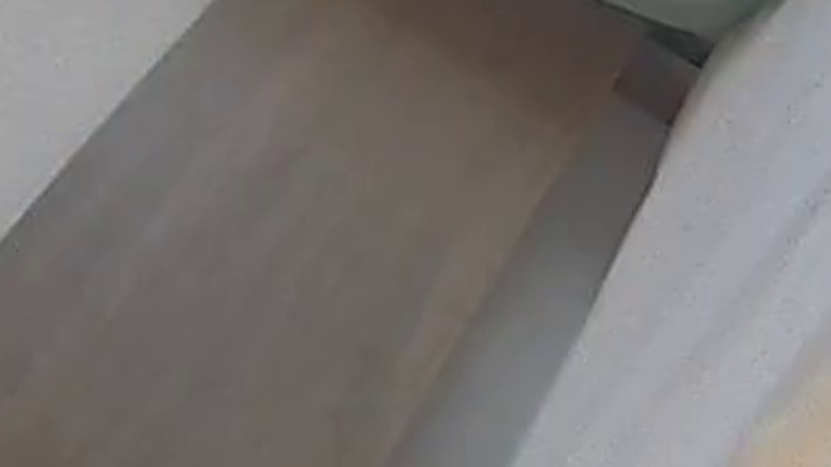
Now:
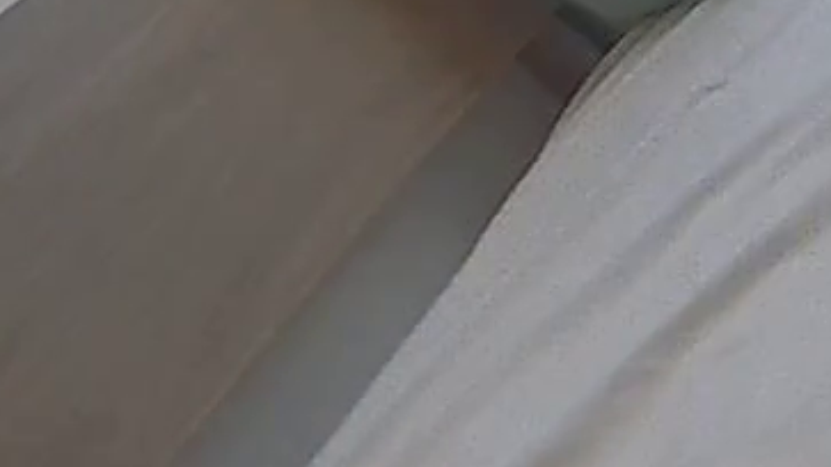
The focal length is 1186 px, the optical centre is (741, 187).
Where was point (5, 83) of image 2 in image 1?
[97, 218]
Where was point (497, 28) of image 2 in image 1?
[586, 64]
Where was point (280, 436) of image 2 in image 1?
out of view
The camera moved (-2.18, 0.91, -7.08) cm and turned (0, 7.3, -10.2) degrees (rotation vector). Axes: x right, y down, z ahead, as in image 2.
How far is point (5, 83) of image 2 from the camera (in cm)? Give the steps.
In image 1: (97, 218)
Lens distortion: too large to triangulate
Depth ~ 96.4 cm
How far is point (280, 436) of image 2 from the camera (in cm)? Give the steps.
In image 1: out of view, so can't triangulate
Depth ~ 101.9 cm
